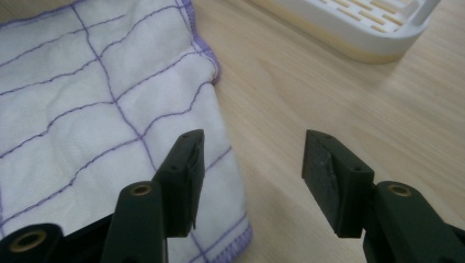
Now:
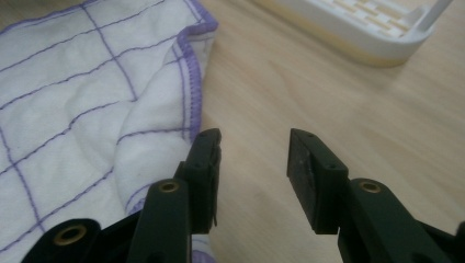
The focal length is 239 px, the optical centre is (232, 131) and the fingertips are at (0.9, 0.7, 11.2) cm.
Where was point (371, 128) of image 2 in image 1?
[361, 127]
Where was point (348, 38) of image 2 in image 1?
[339, 34]
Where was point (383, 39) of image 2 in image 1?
[376, 35]
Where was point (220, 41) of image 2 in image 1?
[210, 39]
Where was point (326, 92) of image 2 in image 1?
[316, 90]
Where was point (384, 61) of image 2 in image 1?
[377, 58]
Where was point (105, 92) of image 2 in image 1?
[85, 93]
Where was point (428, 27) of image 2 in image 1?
[423, 21]
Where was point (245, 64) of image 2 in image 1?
[233, 62]
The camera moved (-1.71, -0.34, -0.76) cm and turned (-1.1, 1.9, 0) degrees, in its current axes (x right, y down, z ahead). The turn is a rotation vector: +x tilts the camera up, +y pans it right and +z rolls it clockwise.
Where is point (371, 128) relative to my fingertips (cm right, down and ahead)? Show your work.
Same point in image 1: (361, 127)
Lens distortion: small
Corrected for the turn = (361, 127) rotated by (1.1, -1.9, 0) degrees = (351, 123)
Shift in x = 351 - 371 = -20 px
Pixels from centre = 351 - 232 = 119 px
Depth = (focal length * move right - pixels from centre * move ahead) / shift = (239 * (-1.71) - 119 * (-0.76)) / (-20) = (-408.69 - (-90.44)) / (-20) = -318.25 / (-20) = 15.9 cm
Right of the camera = (x - centre x) * depth / focal length = (371 - 232) * 15.9 / 239 = 9.2 cm
Down from the camera = (y - centre y) * depth / focal length = (128 - 131) * 15.9 / 239 = -0.2 cm
Offset = (right, down, depth) - fingertips = (9.2, -0.2, 15.9) - (0.9, 0.7, 11.2) = (8.3, -0.9, 4.7) cm
Between the fingers? no
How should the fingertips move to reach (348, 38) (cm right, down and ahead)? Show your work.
Same point in image 1: (339, 34)
Lens distortion: small
Corrected for the turn = (339, 34) rotated by (1.1, -1.9, 0) degrees = (330, 30)
Shift in x = 330 - 348 = -18 px
Pixels from centre = 330 - 232 = 98 px
Depth = (focal length * move right - pixels from centre * move ahead) / shift = (239 * (-1.71) - 98 * (-0.76)) / (-18) = (-408.69 - (-74.48)) / (-18) = -334.21 / (-18) = 18.6 cm
Right of the camera = (x - centre x) * depth / focal length = (348 - 232) * 18.6 / 239 = 9.0 cm
Down from the camera = (y - centre y) * depth / focal length = (38 - 131) * 18.6 / 239 = -7.2 cm
Offset = (right, down, depth) - fingertips = (9.0, -7.2, 18.6) - (0.9, 0.7, 11.2) = (8.1, -7.9, 7.4) cm
Between the fingers? no
